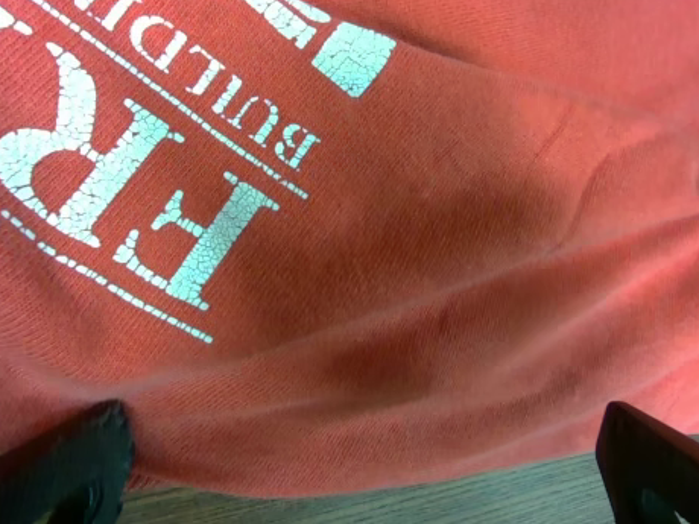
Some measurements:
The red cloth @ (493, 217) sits 59 millimetres from the gripper's fingertips.
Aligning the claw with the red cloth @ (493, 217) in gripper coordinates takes 32 millimetres right and 27 millimetres up.
